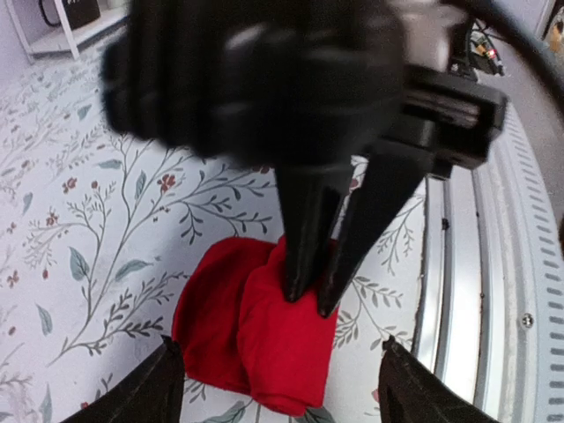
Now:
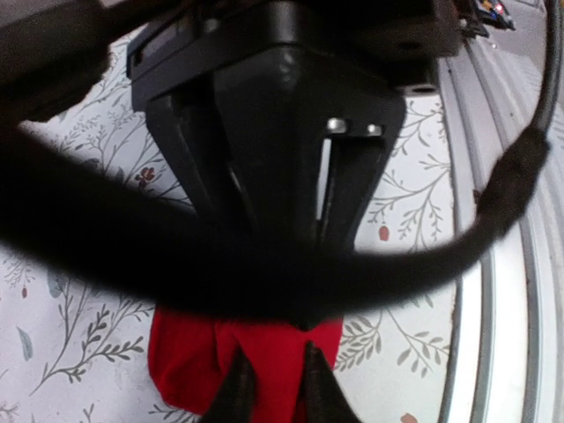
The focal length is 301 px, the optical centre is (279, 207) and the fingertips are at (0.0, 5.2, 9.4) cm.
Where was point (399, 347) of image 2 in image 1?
[372, 336]
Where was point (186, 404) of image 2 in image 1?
[203, 375]
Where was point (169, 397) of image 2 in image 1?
[190, 369]
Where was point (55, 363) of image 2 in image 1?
[76, 338]
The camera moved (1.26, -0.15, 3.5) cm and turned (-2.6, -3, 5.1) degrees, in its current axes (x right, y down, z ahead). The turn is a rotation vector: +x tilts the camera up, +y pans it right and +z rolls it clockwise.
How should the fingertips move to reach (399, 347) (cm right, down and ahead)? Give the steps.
In image 1: (372, 336)
Lens distortion: too large to triangulate
Depth ~ 10.9 cm
Right of the camera ~ 5.0 cm
Down from the camera ~ 5.8 cm
From the fingertips = (right, down, depth) - fingertips = (5.0, 5.8, 10.9) - (0.0, 5.2, 9.4) = (5.0, 0.6, 1.5) cm
If I closed now, would that point be between the fingertips? maybe
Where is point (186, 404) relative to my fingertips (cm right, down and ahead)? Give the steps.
In image 1: (203, 375)
Lens distortion: too large to triangulate
Depth ~ 9.5 cm
Right of the camera ~ -3.6 cm
Down from the camera ~ 7.5 cm
From the fingertips = (right, down, depth) - fingertips = (-3.6, 7.5, 9.5) - (0.0, 5.2, 9.4) = (-3.6, 2.3, 0.1) cm
If I closed now, would that point be between the fingertips? no
